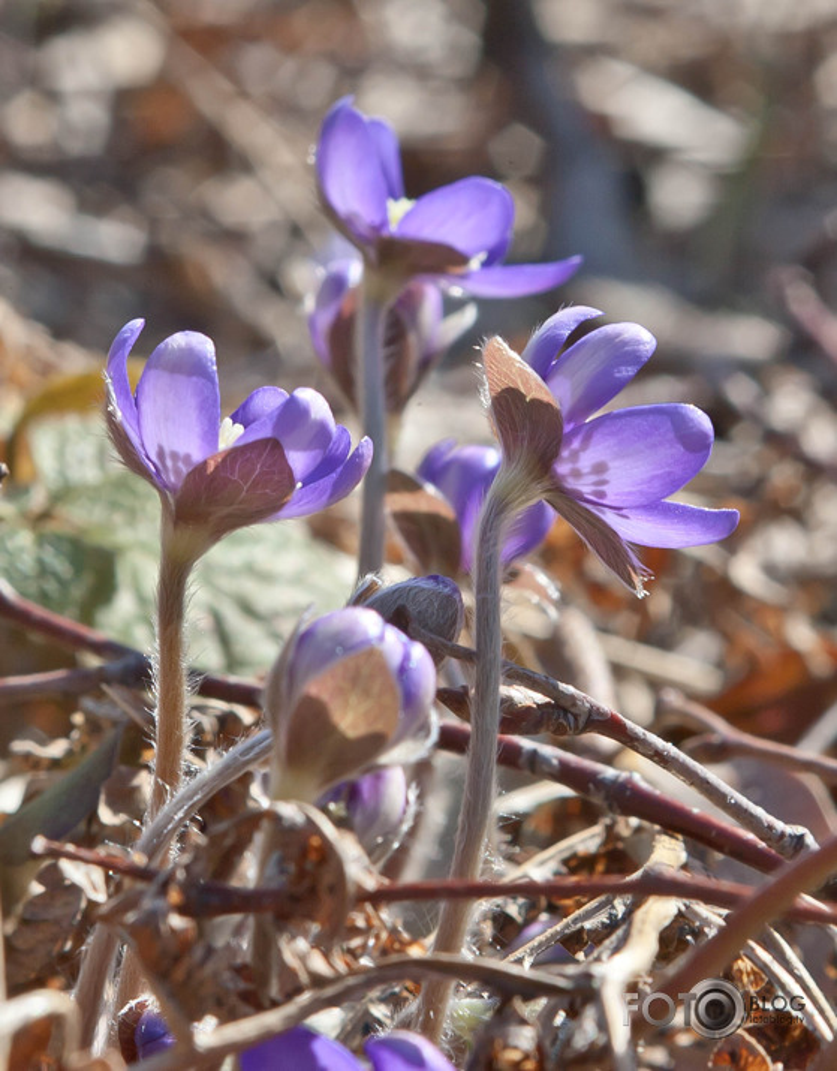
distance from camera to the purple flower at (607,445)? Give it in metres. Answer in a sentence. The distance between the lens and the purple flower at (607,445) is 0.18 metres.
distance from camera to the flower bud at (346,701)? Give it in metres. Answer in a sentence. The distance between the lens and the flower bud at (346,701) is 0.16 metres.
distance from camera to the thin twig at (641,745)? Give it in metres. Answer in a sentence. The distance between the lens and the thin twig at (641,745) is 0.18 metres.
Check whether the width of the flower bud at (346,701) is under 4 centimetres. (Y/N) Y.
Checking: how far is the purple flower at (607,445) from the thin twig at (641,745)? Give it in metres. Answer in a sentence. Measured in 3D, the distance from the purple flower at (607,445) to the thin twig at (641,745) is 0.03 metres.
